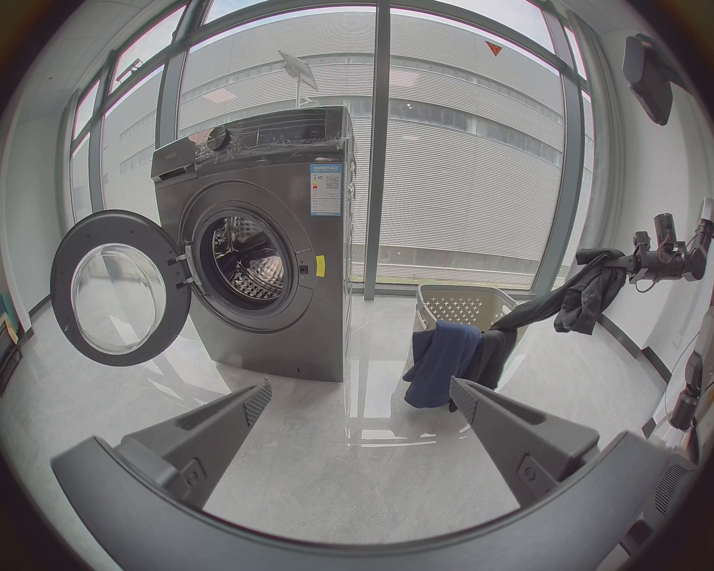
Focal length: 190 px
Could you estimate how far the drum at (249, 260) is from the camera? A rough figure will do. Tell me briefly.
The drum at (249, 260) lies at roughly 65cm from the camera.
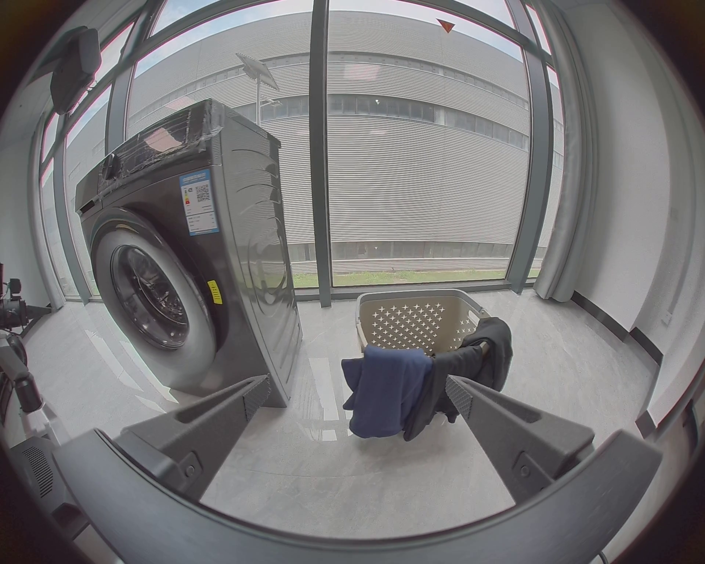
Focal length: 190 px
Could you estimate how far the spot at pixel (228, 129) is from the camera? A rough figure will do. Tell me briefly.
The spot at pixel (228, 129) lies at roughly 25cm from the camera.
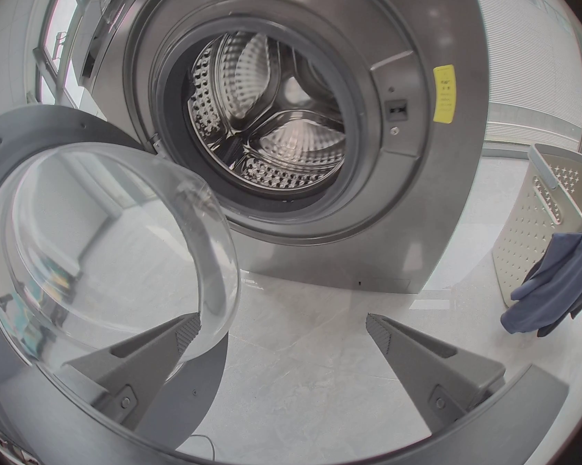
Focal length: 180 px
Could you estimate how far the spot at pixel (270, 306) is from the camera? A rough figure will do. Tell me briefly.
The spot at pixel (270, 306) lies at roughly 55cm from the camera.
